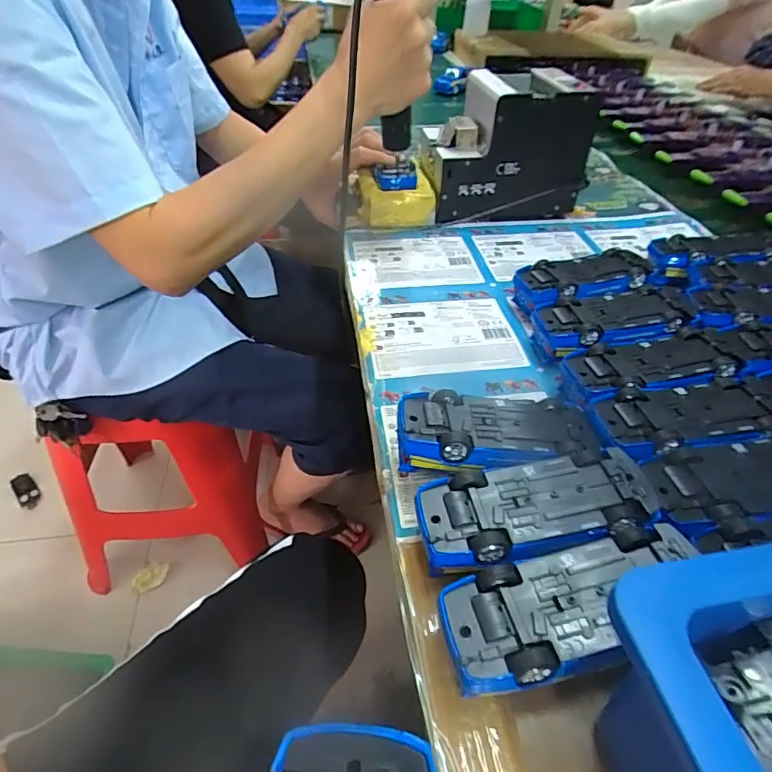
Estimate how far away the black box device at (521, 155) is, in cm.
63.2
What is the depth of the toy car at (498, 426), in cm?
33.1
